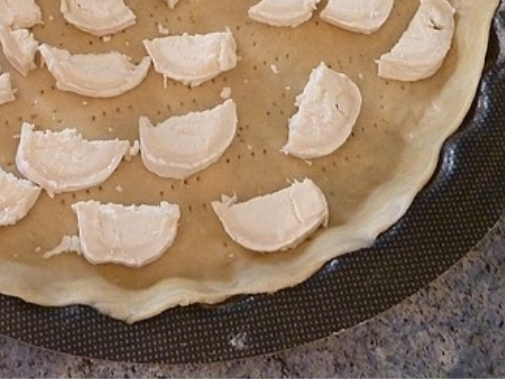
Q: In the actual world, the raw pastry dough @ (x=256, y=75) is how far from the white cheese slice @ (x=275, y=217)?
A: Close to 71 millimetres.
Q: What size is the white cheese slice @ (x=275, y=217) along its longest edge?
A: Around 43 millimetres, longest side.
